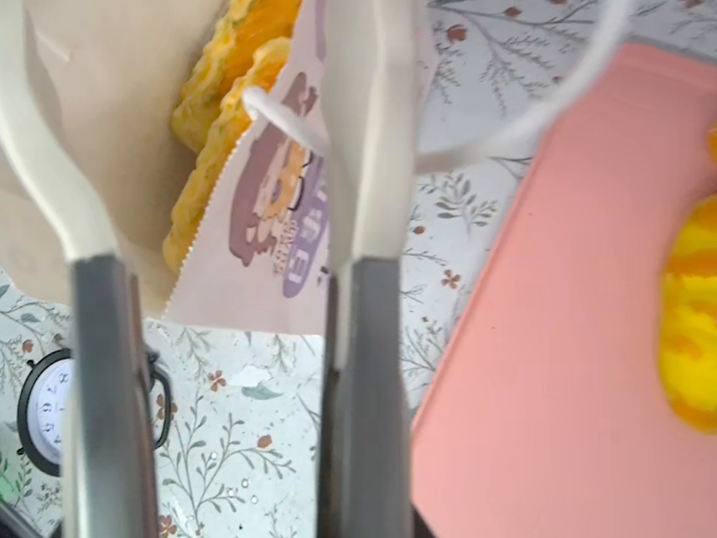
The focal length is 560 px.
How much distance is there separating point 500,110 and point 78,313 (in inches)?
15.78

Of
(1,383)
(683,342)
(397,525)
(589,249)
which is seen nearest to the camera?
(397,525)

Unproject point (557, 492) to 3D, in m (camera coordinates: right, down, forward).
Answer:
(0.113, 0.122, 0.396)

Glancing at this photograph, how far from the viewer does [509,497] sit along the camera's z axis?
39.9 cm

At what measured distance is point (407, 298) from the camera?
1.385 ft

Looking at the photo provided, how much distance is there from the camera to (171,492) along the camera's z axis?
1.407 ft

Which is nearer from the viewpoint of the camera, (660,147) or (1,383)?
(660,147)

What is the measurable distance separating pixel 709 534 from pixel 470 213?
21.0 cm

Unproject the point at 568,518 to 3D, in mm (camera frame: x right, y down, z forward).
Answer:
(118, 135, 394)

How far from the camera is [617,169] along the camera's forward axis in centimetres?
41.1

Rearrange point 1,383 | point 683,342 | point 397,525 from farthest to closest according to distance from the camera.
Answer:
point 1,383, point 683,342, point 397,525

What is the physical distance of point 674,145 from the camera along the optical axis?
408 millimetres

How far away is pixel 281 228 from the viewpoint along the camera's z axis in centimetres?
25.2

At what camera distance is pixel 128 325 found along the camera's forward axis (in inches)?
2.85

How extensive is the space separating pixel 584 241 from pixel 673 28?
153mm

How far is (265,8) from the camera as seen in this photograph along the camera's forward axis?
0.297 meters

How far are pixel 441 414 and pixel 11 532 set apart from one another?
35.0 centimetres

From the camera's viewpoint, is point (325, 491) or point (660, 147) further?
point (660, 147)

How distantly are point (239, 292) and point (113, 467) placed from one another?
0.158 meters

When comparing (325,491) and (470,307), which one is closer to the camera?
(325,491)

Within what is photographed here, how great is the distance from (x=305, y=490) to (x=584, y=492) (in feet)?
0.566

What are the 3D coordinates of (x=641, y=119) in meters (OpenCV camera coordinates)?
(0.182, -0.097, 0.412)

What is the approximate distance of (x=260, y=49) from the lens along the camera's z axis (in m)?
0.287
